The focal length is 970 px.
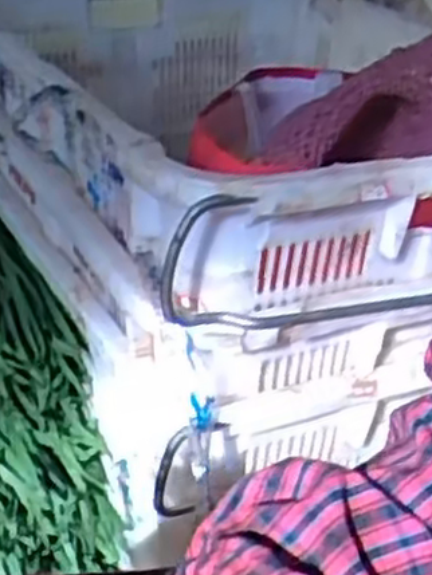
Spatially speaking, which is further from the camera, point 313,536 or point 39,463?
point 39,463

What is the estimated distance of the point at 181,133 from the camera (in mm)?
1370

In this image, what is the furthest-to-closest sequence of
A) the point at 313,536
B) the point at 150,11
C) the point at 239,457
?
the point at 150,11, the point at 239,457, the point at 313,536

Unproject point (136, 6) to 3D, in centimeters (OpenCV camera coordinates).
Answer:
(-10.1, -35.5, 124.6)

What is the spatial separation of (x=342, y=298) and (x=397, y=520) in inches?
15.08

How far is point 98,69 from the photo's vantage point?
1.282 metres

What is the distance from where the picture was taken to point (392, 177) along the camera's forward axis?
688 millimetres

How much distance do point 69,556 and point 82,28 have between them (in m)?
0.651

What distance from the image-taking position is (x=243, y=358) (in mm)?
734

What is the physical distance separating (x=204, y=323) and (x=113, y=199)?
0.168 m

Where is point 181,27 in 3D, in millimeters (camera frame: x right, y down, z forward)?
(-45, -341, 1294)

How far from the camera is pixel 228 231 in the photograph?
680 millimetres

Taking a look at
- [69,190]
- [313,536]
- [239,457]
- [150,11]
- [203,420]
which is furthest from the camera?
[150,11]

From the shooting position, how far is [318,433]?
31.92 inches

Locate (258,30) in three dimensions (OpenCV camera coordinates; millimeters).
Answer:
(57, -348, 1339)

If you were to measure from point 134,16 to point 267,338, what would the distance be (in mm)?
679

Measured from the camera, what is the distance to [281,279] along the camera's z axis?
0.720 meters

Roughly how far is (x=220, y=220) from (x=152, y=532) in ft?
1.222

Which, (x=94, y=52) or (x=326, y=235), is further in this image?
(x=94, y=52)

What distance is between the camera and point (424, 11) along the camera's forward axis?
1579mm

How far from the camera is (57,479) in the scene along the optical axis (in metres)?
0.954

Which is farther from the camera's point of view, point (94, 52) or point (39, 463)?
point (94, 52)

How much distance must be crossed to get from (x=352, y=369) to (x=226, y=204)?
0.209m
